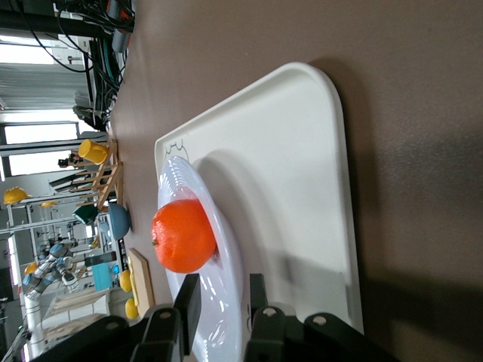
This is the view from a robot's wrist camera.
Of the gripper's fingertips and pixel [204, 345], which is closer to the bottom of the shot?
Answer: pixel [204, 345]
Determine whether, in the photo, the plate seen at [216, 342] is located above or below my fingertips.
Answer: below
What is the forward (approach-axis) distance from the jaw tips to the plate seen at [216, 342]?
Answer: 107 mm
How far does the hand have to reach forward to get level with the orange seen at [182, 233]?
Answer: 108 mm
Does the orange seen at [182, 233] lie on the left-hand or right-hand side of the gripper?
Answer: left
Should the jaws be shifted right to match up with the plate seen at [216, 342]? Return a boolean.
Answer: false
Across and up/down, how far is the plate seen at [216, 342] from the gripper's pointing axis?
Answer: left: 14 mm, down: 110 mm
